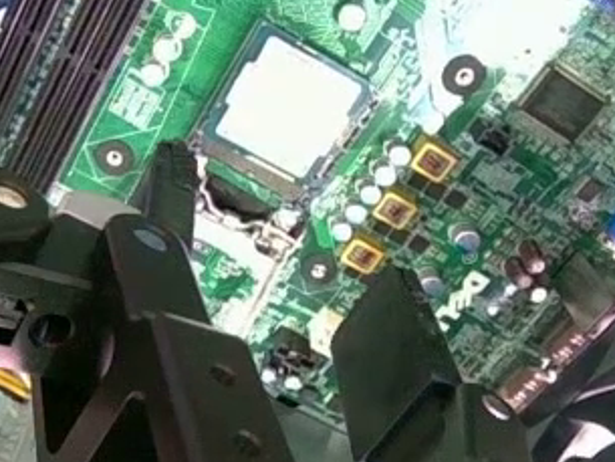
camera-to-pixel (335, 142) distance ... 9.6 inches.
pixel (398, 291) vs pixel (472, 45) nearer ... Pixel (398, 291).
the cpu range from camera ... 9.2 inches.
